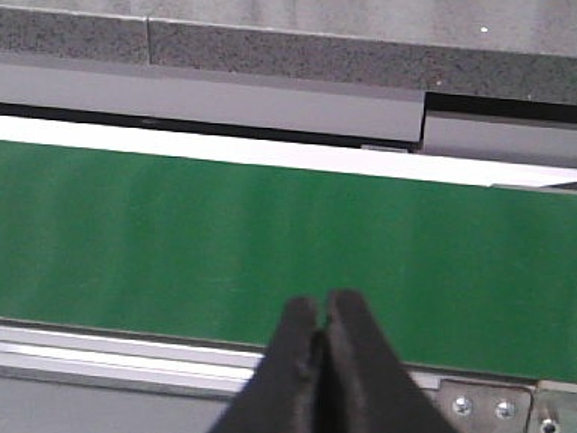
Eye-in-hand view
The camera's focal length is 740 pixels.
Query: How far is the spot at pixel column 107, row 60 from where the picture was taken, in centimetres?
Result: 58.6 cm
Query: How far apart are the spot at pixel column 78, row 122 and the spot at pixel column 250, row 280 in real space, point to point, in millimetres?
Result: 357 mm
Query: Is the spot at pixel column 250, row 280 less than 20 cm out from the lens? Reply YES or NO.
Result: NO
